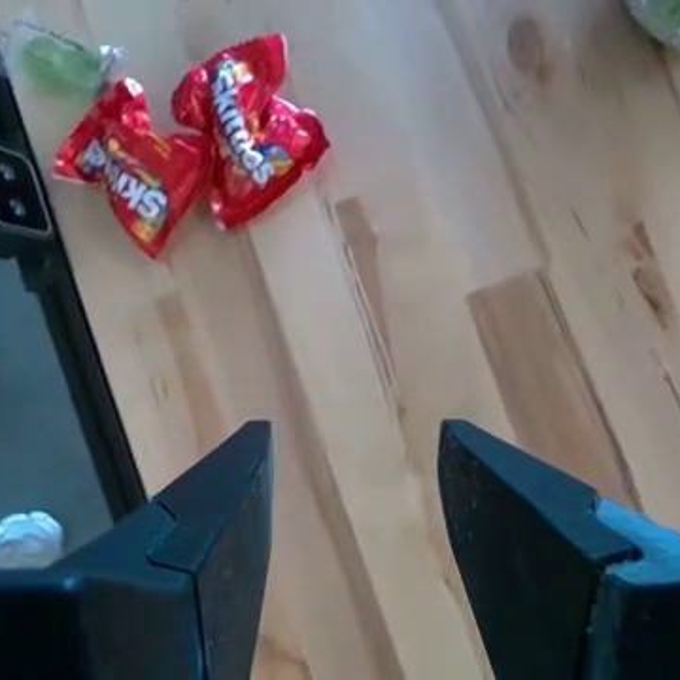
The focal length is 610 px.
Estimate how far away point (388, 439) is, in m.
0.30
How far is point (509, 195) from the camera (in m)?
0.29
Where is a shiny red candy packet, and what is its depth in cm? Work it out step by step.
Position in the image: (146, 167)
Edges: (83, 120), (188, 206)
Size in the image = √((188 − 83)² + (206 − 120)²) = 136 px
True size ≈ 7.0 cm
Distance from the camera = focal length × true size / size in the image = 610 × 7.0 / 136 = 31.4 cm
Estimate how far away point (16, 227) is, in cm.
27.9
